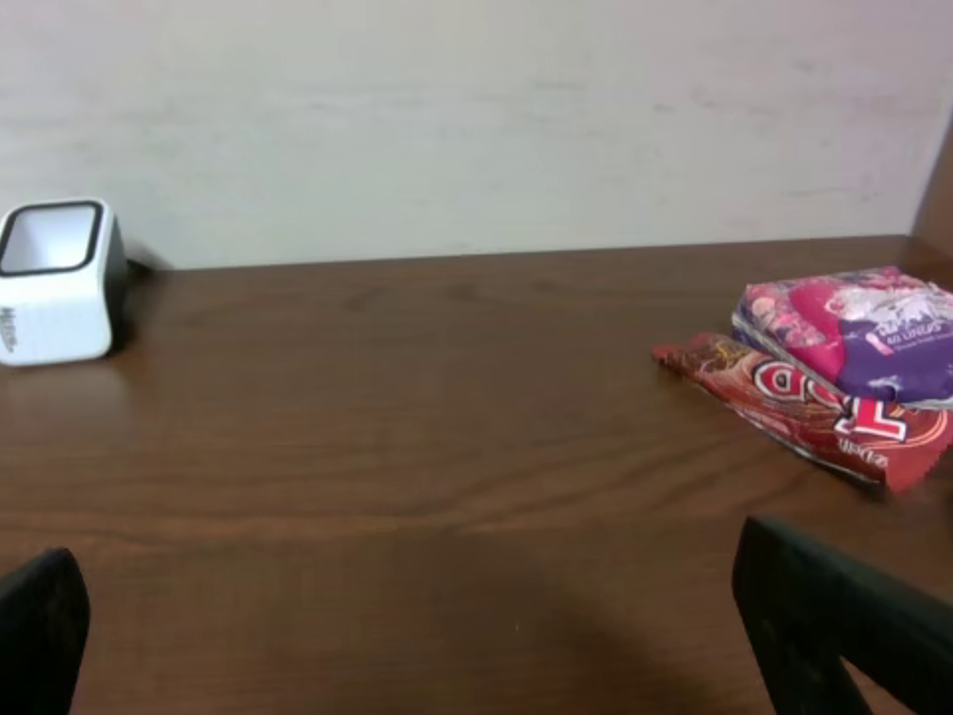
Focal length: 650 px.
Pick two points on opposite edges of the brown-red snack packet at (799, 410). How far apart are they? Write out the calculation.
Physical size ~ 16.1 cm
Opposite edges: (665, 366), (938, 457)
Apparent size = sqrt((938 - 665)**2 + (457 - 366)**2) = 288 px
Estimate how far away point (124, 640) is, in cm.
27.7
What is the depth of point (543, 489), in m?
0.347
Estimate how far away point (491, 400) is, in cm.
42.0
